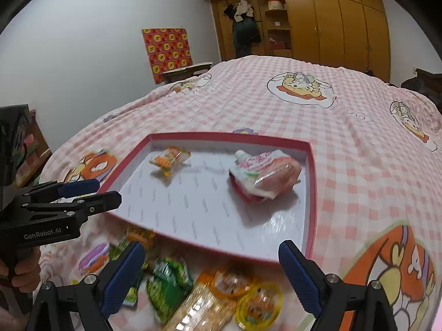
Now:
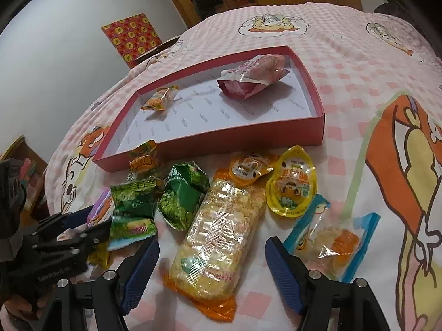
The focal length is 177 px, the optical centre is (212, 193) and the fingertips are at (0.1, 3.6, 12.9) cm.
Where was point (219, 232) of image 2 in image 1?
[191, 330]
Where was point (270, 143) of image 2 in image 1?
[255, 265]
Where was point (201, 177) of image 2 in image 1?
[187, 283]
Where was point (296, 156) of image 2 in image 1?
[271, 288]
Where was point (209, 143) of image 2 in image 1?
[200, 250]
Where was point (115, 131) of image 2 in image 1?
[119, 173]
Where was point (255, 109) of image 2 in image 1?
[255, 215]
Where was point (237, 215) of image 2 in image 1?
[208, 321]
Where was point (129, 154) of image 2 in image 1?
[128, 223]
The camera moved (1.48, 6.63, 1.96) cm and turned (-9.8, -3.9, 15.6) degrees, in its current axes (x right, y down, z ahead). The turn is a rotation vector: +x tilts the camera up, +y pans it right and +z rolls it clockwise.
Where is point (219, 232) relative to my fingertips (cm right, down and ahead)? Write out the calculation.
Same point in image 1: (191, 330)
Lens distortion: too large to triangulate
Depth by eye: about 10.8 cm
Right of the camera = (x - centre x) * depth / focal length = (219 - 212) * 10.8 / 177 = 0.4 cm
Down from the camera = (y - centre y) * depth / focal length = (232 - 193) * 10.8 / 177 = 2.4 cm
Offset = (right, down, depth) - fingertips = (0.4, 2.4, 10.8) - (0.1, 3.6, 12.9) = (0.3, -1.2, -2.1) cm
Would the fingertips close on that exact spot? maybe
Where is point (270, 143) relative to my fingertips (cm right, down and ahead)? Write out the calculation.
Same point in image 1: (255, 265)
Lens distortion: too large to triangulate
Depth by eye: about 13.3 cm
Right of the camera: about 4.6 cm
Down from the camera: about -4.0 cm
Offset = (right, down, depth) - fingertips = (4.6, -4.0, 13.3) - (0.1, 3.6, 12.9) = (4.5, -7.6, 0.4) cm
Would the fingertips close on that exact spot? no
